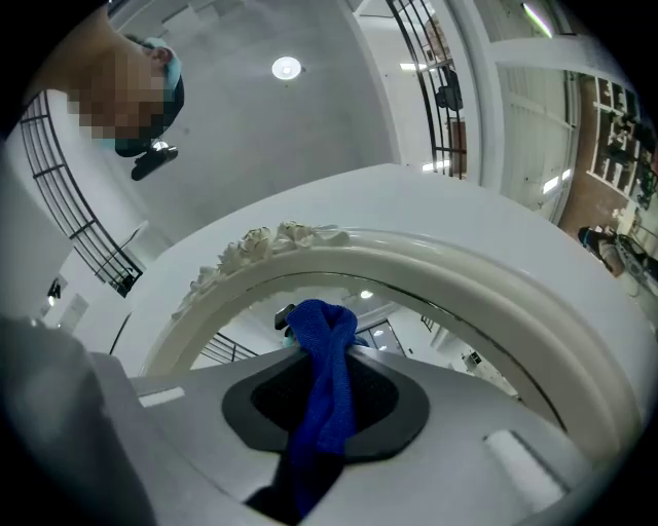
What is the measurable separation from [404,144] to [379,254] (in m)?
4.387

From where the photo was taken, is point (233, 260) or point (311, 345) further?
point (233, 260)

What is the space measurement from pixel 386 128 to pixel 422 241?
14.228 ft

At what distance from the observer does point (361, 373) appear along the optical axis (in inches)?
3.00

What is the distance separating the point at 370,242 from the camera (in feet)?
0.486

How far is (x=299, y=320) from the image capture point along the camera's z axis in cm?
10.3

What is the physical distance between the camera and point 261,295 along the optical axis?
9.22 inches

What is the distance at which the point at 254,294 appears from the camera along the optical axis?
230mm

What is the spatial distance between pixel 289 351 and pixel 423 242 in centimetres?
13.5

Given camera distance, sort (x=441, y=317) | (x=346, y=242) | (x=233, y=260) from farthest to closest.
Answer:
(x=233, y=260) → (x=346, y=242) → (x=441, y=317)

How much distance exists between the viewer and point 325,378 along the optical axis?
85 mm

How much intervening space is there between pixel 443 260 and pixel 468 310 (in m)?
0.042

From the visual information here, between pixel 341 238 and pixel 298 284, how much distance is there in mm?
98

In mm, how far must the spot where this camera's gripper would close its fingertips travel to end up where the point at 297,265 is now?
113

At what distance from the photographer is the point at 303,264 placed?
197 mm

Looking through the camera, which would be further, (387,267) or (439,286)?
(387,267)

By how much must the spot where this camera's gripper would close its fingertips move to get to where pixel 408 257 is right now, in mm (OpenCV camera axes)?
(74, -60, 14)

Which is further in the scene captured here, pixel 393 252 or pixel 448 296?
pixel 393 252

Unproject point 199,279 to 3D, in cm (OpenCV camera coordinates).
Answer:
(-21.1, 2.4, 21.2)

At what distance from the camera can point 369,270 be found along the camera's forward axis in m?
0.152

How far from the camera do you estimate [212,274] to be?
0.213 m

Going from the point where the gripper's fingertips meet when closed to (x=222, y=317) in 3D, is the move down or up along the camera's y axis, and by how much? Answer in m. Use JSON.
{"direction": "down", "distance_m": 0.033}

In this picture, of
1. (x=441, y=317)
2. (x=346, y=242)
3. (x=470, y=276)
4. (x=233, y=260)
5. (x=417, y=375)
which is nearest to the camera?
(x=417, y=375)

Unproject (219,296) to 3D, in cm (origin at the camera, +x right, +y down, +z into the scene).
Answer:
(-16.8, 4.8, 20.8)

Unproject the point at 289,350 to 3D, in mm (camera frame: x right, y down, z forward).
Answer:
(-25, 55, 92)

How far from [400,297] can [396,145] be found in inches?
169.59

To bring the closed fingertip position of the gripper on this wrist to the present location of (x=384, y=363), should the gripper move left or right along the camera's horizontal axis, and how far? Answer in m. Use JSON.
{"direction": "right", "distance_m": 0.037}
